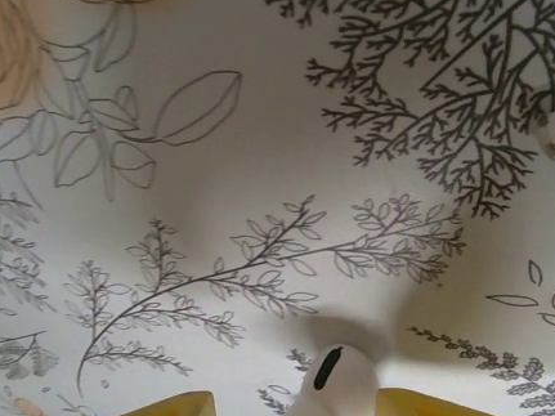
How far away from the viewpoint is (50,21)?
81mm

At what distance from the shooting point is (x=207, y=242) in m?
0.098

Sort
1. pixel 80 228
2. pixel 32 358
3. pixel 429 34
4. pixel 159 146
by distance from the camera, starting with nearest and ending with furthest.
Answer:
pixel 429 34 < pixel 159 146 < pixel 80 228 < pixel 32 358

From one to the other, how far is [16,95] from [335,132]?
6.0 centimetres

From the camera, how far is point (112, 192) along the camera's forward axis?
0.324ft

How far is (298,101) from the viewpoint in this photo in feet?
0.245

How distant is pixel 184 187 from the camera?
9.2 centimetres

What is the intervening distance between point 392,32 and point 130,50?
4.0 cm

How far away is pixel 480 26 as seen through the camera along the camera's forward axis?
61 mm

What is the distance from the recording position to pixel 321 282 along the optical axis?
94 millimetres

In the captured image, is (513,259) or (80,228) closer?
(513,259)

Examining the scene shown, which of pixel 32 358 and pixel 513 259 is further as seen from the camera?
pixel 32 358

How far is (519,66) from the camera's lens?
0.062m

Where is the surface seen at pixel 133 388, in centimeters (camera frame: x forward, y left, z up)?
(14.1, 4.1, -5.1)

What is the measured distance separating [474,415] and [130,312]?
0.261ft

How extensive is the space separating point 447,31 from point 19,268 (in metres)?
0.112

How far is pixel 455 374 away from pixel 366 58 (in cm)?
6.4

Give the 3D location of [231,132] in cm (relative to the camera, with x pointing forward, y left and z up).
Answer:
(8.2, 0.7, 1.2)

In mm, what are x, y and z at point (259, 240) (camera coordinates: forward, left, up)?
(93, 3, -6)

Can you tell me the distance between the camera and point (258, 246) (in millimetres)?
94

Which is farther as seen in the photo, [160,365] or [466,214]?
[160,365]

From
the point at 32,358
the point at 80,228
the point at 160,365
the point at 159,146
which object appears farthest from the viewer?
the point at 32,358

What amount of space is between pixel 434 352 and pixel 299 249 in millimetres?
33
